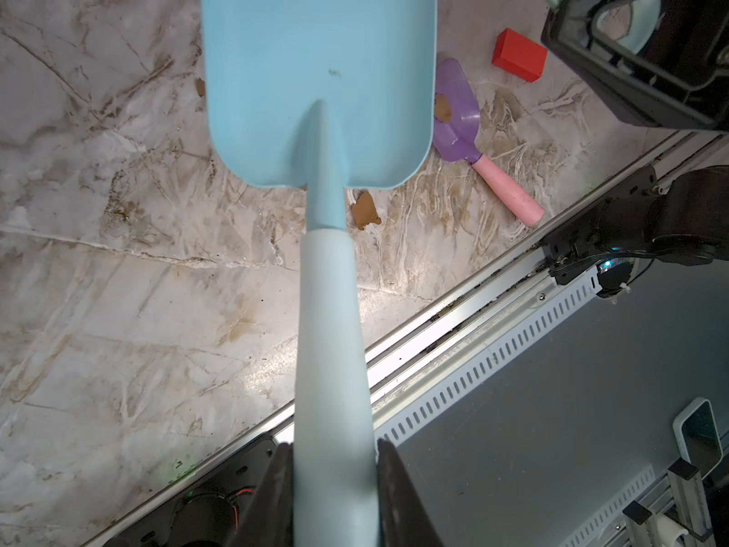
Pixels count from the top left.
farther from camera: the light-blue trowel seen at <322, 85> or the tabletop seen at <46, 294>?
Between the light-blue trowel seen at <322, 85> and the tabletop seen at <46, 294>, the greater distance from the camera belongs to the tabletop.

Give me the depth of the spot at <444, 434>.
The spot at <444, 434> has a depth from the camera of 16.3 in.

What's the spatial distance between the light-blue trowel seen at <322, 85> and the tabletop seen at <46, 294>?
A string stretched from the light-blue trowel seen at <322, 85> to the tabletop seen at <46, 294> would measure 12.6 in.

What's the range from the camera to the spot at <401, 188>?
The spot at <401, 188> has a depth from the camera of 14.1 in.

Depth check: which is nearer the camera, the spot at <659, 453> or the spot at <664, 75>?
The spot at <659, 453> and the spot at <664, 75> differ in depth, and the closer of them is the spot at <664, 75>.

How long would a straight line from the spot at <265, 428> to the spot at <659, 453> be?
The Euclidean distance from the spot at <265, 428> to the spot at <659, 453> measures 26.9 in.

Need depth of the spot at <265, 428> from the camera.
The spot at <265, 428> sits 13.0 in from the camera.

